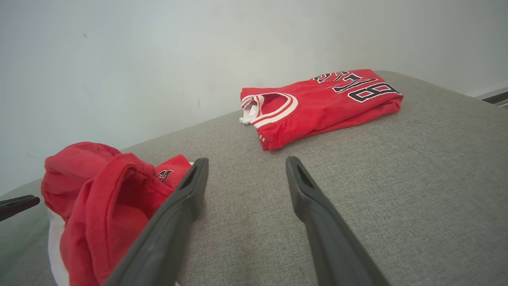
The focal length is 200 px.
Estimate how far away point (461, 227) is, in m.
0.129
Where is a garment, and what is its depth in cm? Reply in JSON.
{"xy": [330, 102], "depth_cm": 25.1}
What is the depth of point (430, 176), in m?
0.165
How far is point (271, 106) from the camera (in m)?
0.295
